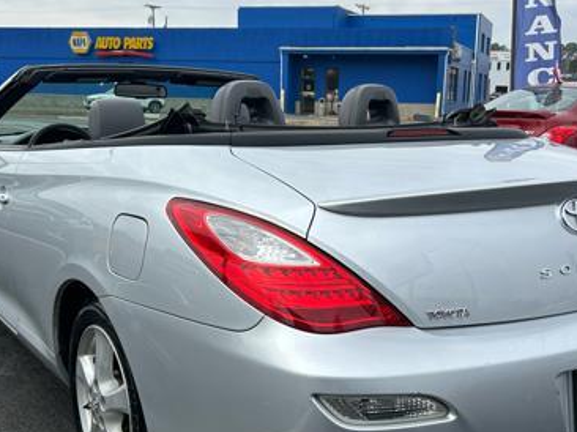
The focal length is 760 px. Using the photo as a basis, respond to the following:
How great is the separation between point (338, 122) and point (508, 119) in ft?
16.4

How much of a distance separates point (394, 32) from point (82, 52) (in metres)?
16.7

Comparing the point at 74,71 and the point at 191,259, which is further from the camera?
the point at 74,71

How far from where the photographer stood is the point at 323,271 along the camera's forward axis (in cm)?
179

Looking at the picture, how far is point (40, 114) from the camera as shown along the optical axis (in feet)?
14.0

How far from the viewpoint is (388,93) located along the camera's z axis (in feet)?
11.1

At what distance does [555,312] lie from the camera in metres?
1.95

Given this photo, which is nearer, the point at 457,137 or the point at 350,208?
the point at 350,208

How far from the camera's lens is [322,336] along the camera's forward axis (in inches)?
68.3

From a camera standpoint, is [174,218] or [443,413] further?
[174,218]

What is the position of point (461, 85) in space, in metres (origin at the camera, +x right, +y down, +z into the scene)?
(9.27, -6.97, 40.95)

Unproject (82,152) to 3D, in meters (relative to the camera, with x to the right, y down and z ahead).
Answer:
(-0.72, -0.22, 2.71)

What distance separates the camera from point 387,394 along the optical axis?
65.8 inches

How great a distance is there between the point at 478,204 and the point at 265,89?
1435 millimetres

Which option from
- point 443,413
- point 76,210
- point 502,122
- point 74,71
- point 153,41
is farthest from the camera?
point 153,41

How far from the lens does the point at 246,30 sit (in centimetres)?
3702

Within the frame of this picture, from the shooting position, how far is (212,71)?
4.15 metres

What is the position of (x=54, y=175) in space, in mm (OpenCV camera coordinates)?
(-840, -143, 2793)

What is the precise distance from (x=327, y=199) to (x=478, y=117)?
2.15 metres

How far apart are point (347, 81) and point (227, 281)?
3490 centimetres

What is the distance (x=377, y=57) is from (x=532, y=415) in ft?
115

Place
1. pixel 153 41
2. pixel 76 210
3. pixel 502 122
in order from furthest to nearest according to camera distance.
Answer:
1. pixel 153 41
2. pixel 502 122
3. pixel 76 210

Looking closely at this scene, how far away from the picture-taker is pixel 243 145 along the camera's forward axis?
224 centimetres
